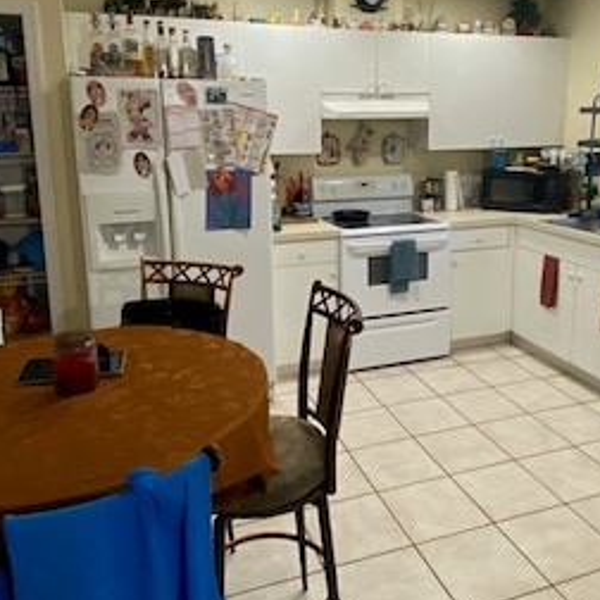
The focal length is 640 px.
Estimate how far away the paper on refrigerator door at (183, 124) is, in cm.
315.6
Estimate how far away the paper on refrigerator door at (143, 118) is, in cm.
309.2
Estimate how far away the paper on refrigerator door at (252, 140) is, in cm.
328.5
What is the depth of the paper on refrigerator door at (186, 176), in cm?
319.7
